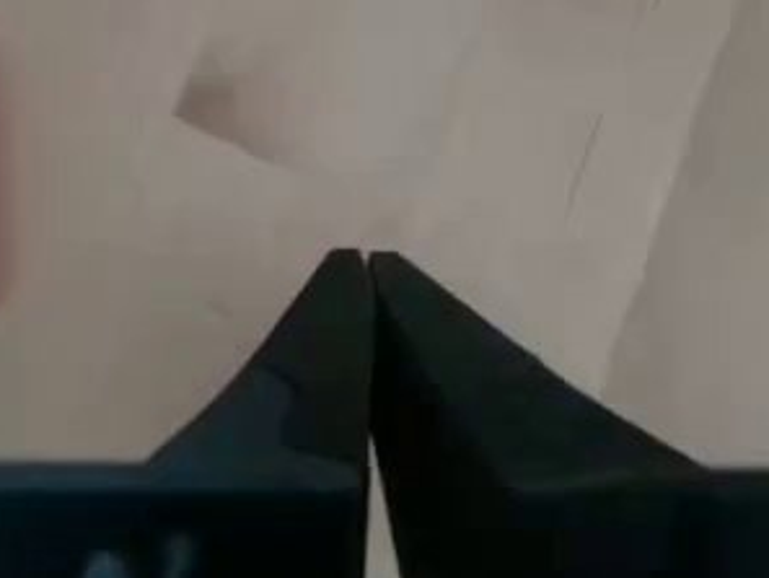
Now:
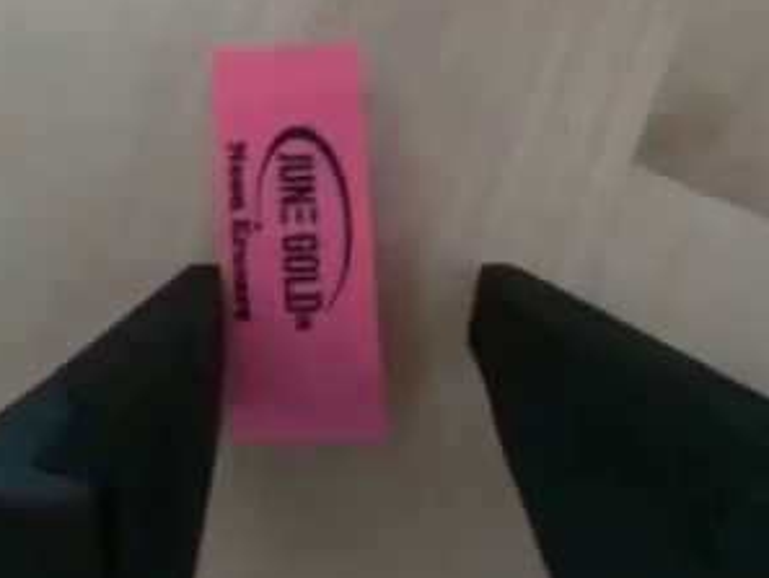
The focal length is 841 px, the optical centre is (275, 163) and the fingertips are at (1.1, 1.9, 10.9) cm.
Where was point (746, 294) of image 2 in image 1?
[241, 205]
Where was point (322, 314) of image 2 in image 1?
out of view
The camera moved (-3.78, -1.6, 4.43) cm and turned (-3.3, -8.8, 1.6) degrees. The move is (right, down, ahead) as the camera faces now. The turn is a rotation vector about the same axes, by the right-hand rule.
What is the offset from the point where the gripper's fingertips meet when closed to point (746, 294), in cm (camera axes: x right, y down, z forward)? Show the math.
In image 1: (241, 205)
Lens distortion: small
Without the rotation = (241, 205) rotated by (3.3, 8.8, -1.6) degrees = (371, 156)
Disparity in x = 371 - 746 = -375 px
Pixels from centre = 371 - 275 = 96 px
Depth = (focal length * move right - pixels from centre * move ahead) / disparity = (841 * (-3.78) - 96 * 4.43) / (-375) = (-3178.98 - 425.28) / (-375) = -3604.26 / (-375) = 9.6 cm
Right of the camera = (x - centre x) * depth / focal length = (746 - 275) * 9.6 / 841 = 5.4 cm
Down from the camera = (y - centre y) * depth / focal length = (294 - 163) * 9.6 / 841 = 1.5 cm
Offset = (right, down, depth) - fingertips = (5.4, 1.5, 9.6) - (1.1, 1.9, 10.9) = (4.3, -0.4, -1.3) cm
If I closed now, would that point be between the fingertips? maybe
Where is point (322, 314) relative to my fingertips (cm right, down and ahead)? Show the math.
In image 1: out of view, so can't triangulate
Depth ≈ 9.3 cm
Right of the camera = (x - centre x) * depth / focal length = (322 - 275) * 9.3 / 841 = 0.5 cm
Down from the camera = (y - centre y) * depth / focal length = (314 - 163) * 9.3 / 841 = 1.7 cm
Offset = (right, down, depth) - fingertips = (0.5, 1.7, 9.3) - (1.1, 1.9, 10.9) = (-0.6, -0.2, -1.6) cm
If I closed now, would that point be between the fingertips? yes
